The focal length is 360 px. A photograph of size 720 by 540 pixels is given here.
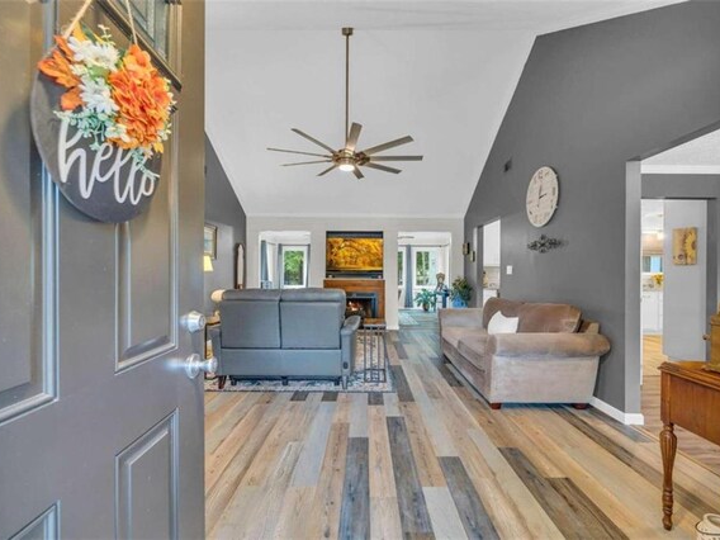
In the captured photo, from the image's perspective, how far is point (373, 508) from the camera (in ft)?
6.01

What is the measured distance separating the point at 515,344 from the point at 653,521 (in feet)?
4.47

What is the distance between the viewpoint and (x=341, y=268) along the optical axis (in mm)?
7985

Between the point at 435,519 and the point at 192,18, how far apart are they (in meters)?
2.24

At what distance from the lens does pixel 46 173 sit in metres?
0.56

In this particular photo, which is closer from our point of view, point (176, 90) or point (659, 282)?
point (176, 90)

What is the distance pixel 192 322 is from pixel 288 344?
2711mm

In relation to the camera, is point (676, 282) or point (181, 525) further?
point (676, 282)

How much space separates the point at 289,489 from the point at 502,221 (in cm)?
461

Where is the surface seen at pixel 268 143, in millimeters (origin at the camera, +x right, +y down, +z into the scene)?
(-1543, -2124, 6104)

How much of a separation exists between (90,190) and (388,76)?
4.92 metres

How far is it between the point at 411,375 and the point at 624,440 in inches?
81.1

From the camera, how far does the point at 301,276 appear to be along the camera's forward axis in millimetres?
12312

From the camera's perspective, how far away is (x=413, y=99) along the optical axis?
5163 millimetres

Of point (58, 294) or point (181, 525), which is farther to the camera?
point (181, 525)

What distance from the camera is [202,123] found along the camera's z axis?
3.79 ft

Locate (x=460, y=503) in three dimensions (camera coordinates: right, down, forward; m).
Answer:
(0.53, 1.22, 1.86)

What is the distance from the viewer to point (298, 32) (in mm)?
4119

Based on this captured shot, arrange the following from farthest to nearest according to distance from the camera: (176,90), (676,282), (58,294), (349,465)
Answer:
1. (676,282)
2. (349,465)
3. (176,90)
4. (58,294)

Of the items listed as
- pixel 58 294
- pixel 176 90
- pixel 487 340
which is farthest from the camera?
pixel 487 340

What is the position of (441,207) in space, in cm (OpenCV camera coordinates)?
(172, -132, 754)

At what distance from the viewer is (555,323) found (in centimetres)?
330

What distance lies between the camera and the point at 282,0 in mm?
2528
